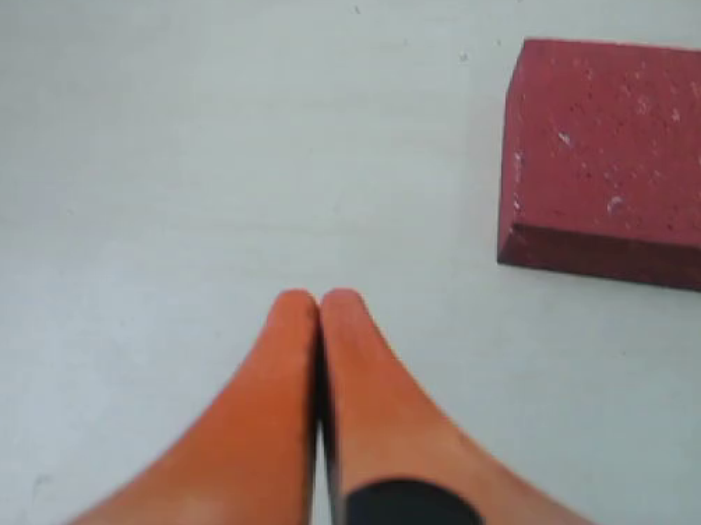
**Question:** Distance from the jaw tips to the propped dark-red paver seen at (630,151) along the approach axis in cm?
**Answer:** 21.3 cm

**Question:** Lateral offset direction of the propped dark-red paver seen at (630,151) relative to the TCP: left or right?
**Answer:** Right

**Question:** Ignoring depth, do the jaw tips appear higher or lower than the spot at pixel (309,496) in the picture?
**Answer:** Higher

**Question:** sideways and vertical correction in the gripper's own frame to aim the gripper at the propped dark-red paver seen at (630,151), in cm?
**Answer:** 15.2 cm to the right, 4.0 cm down

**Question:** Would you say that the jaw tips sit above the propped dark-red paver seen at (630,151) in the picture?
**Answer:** No

